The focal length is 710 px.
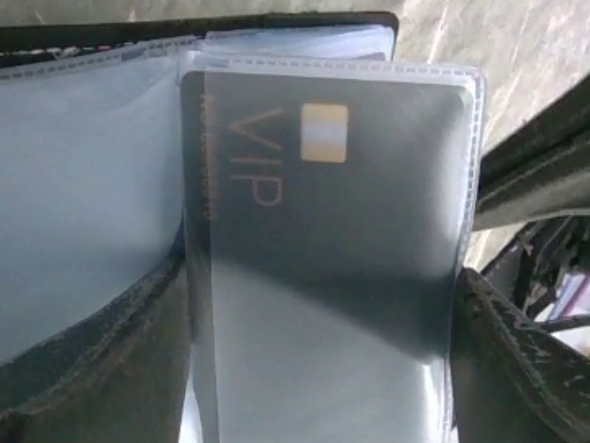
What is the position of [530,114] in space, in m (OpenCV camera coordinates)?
(0.115, -0.052, 0.334)

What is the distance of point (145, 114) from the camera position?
0.134m

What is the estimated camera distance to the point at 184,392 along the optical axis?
0.133m

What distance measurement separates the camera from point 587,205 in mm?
165

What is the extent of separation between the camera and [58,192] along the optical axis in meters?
0.126

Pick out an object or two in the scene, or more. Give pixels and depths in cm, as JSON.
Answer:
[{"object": "dark credit card", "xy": [318, 271], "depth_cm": 14.1}]

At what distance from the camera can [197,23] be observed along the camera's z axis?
0.145m

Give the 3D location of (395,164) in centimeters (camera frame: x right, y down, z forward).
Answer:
(1.9, -1.1, 13.1)

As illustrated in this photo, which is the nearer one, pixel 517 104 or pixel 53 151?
pixel 53 151

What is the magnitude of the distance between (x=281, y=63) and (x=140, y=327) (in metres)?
0.055

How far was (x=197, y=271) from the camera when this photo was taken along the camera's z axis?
0.143m

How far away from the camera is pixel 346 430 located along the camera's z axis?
0.152m

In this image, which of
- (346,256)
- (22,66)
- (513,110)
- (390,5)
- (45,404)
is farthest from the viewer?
(513,110)

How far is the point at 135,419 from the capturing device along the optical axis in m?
0.104

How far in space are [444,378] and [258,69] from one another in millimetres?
73

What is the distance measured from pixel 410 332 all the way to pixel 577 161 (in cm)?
5.0

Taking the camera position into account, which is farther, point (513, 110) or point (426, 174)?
point (513, 110)
